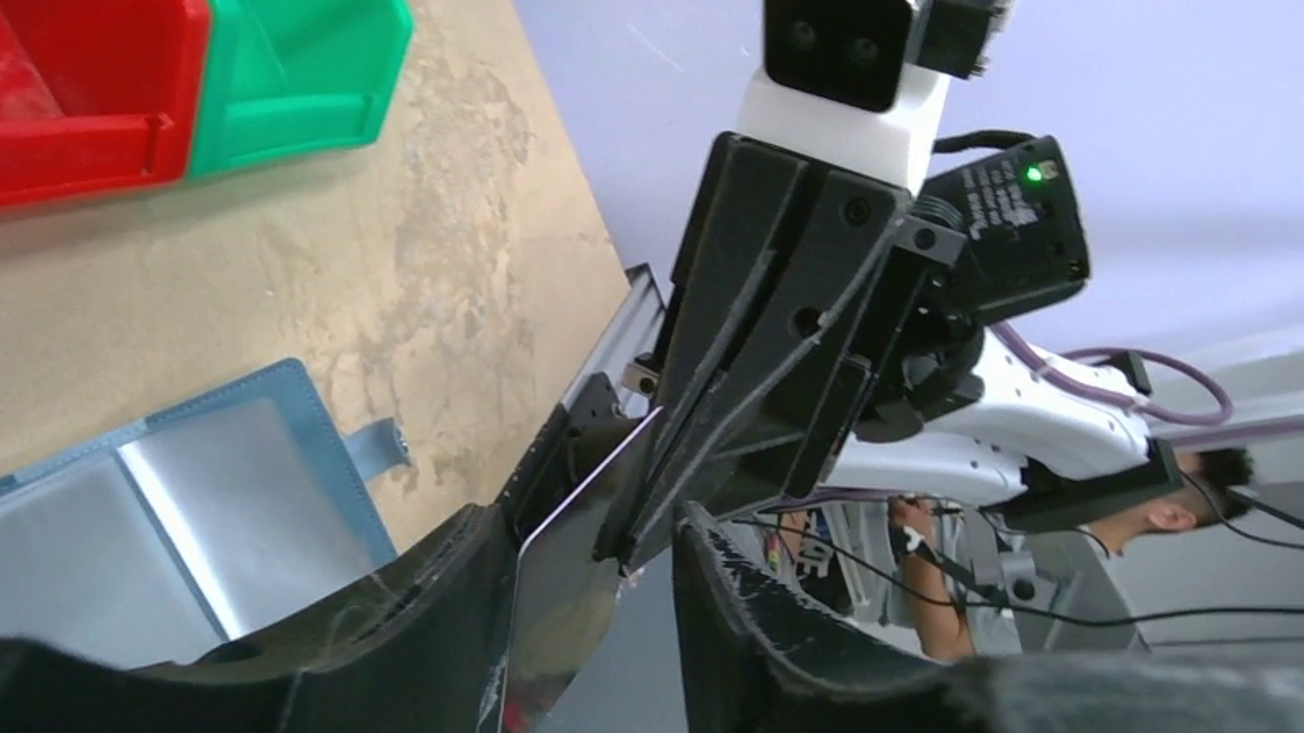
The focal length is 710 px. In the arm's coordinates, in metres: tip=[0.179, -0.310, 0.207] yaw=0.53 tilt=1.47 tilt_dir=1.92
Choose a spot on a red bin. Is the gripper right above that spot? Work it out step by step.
Red bin: pixel (58, 80)
Going straight down, the gripper lands at: (85, 620)
Gap right in the image ≈ -0.080 m
Gap up in the image ≈ 0.172 m
Image right, in the arm's axes = (cos(yaw), sin(yaw)) = (cos(0.53), sin(0.53)) = (0.863, 0.506)
Image up, in the arm's axes = (-sin(yaw), cos(yaw)) = (-0.506, 0.863)
Move = gap right * image right + gap up * image up = -0.080 * (0.863, 0.506) + 0.172 * (-0.506, 0.863) = (-0.156, 0.108) m
Goal = tip + move = (0.179, -0.310) + (-0.156, 0.108) = (0.023, -0.202) m
Length of the move = sqrt((-0.156)^2 + 0.108^2) = 0.190 m
Lined up (within 0.02 m)? 0.190 >= 0.02, so no
